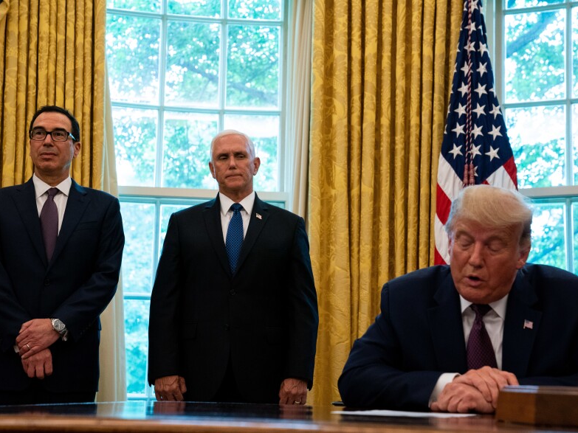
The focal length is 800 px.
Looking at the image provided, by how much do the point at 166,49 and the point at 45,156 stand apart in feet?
5.99

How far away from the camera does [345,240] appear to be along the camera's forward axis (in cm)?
447

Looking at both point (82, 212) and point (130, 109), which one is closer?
point (82, 212)

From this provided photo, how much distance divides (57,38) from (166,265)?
5.69 feet

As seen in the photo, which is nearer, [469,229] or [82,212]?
[469,229]

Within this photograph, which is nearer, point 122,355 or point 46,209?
point 46,209

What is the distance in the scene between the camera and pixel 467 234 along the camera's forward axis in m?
2.15

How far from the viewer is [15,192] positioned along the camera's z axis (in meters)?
3.36

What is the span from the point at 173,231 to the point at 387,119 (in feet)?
5.43

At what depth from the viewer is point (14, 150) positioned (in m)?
4.30

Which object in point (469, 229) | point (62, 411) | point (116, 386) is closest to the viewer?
point (62, 411)

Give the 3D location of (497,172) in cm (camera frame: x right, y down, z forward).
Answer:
(115, -24, 440)

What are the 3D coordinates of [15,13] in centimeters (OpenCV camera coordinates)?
(-150, -111, 437)

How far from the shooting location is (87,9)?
4461mm

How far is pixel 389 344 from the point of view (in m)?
2.22

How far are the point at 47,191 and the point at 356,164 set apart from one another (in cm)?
183

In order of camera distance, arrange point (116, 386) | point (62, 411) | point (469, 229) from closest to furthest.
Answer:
point (62, 411) < point (469, 229) < point (116, 386)

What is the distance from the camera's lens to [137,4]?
16.4 feet

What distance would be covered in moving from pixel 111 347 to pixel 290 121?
1.74m

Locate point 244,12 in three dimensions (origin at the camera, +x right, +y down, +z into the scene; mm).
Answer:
(-283, -1302, 5101)

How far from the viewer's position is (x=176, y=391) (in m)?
3.22

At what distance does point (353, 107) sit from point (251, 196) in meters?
1.24

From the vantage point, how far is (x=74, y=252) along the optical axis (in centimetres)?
327
